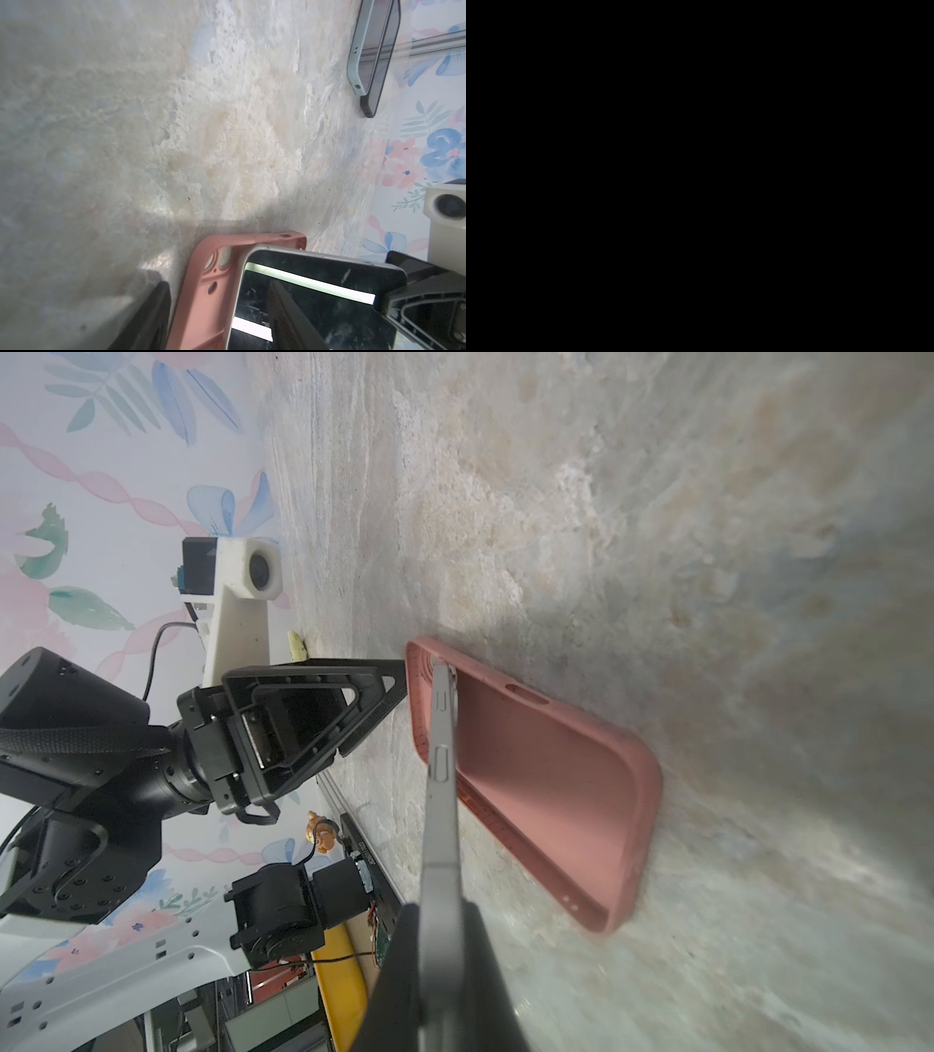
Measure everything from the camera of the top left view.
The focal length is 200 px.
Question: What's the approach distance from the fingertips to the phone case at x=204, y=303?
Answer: Around 11 mm.

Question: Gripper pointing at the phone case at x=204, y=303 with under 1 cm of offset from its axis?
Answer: No.

